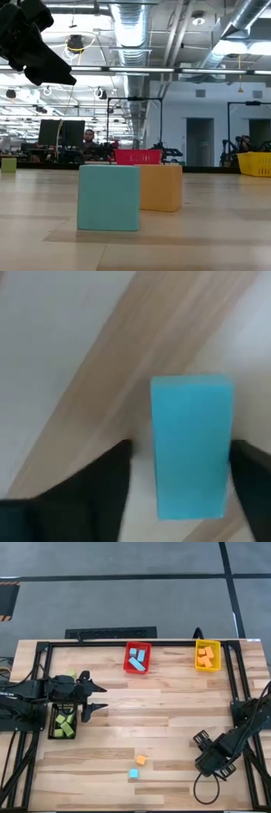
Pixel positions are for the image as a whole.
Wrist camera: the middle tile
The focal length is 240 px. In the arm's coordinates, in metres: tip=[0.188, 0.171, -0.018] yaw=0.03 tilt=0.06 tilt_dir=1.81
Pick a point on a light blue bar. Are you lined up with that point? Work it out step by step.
Light blue bar: at (192, 446)
Going straight down, the gripper lands at: (180, 449)
Offset right in the picture ≈ 0.002 m
Offset up in the picture ≈ 0.012 m
Picture right, in the arm's axes = (cos(yaw), sin(yaw)) = (cos(0.03), sin(0.03)) = (1.000, 0.030)
Picture up, in the arm's axes = (-sin(yaw), cos(yaw)) = (-0.030, 1.000)
Move = offset right × picture right + offset up × picture up = 0.002 × (1.000, 0.030) + 0.012 × (-0.030, 1.000) = (0.002, 0.012) m
Target = tip + move = (0.188, 0.171) + (0.002, 0.012) = (0.190, 0.183) m
Distance to move = √(0.002² + 0.012²) = 0.012 m
Lined up (within 0.02 m)? 0.012 < 0.02, so yes
